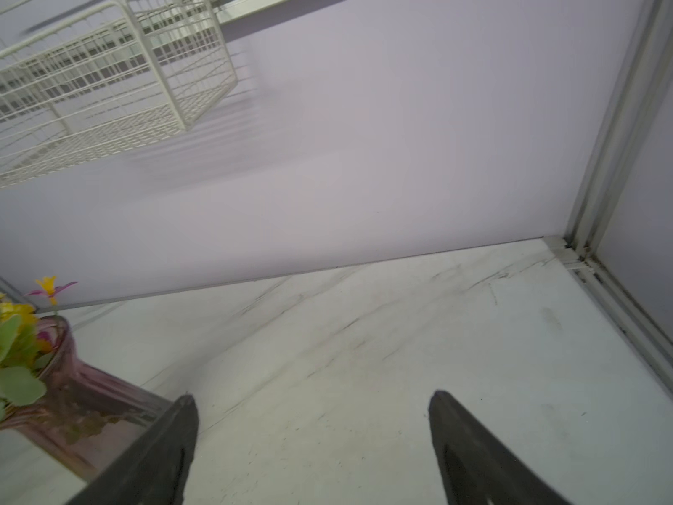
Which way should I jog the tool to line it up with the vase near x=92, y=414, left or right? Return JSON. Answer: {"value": "left"}
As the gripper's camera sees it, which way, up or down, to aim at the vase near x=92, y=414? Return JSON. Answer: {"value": "down"}
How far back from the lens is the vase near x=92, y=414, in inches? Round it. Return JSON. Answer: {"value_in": 11}
